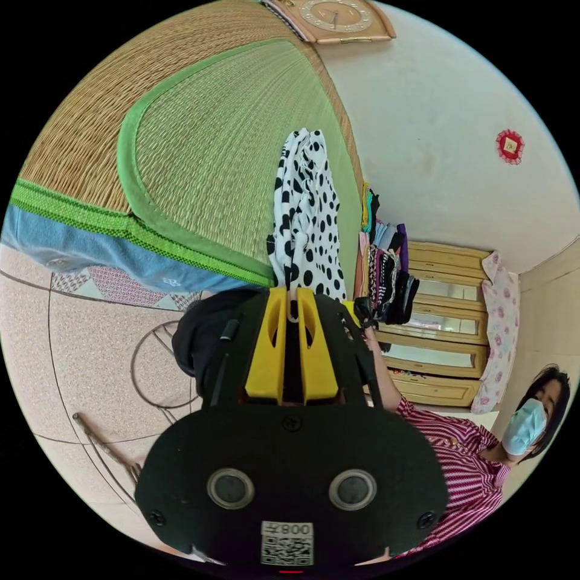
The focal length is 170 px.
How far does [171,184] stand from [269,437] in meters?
0.20

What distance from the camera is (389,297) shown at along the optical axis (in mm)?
1038

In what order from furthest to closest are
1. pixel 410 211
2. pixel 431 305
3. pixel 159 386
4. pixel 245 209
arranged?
1. pixel 431 305
2. pixel 410 211
3. pixel 159 386
4. pixel 245 209

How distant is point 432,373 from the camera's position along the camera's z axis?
1.55m

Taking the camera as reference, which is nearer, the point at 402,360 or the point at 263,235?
the point at 263,235

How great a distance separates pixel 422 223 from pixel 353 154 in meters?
1.37

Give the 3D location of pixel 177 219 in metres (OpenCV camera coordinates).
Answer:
(-0.113, -0.073, 0.132)

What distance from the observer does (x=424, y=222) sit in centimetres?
158.4

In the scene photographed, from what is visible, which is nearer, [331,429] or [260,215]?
[331,429]

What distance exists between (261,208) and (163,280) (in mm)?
180

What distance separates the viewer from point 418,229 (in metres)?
1.76

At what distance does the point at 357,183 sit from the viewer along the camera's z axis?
1.08m

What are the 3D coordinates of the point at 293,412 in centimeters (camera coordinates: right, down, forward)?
(0.0, 4.1, 5.0)

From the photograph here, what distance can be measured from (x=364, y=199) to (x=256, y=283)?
1.54 m

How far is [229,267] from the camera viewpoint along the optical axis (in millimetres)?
206

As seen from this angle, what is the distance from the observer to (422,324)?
1855 millimetres

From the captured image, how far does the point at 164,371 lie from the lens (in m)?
0.70

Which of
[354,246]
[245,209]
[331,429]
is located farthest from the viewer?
[354,246]

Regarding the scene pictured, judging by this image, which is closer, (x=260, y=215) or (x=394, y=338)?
(x=260, y=215)

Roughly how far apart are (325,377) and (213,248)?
0.18 m

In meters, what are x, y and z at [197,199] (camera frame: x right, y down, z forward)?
(-0.103, -0.102, 0.147)

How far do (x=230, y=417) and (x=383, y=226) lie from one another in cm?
206.5

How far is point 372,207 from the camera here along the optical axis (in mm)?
1347
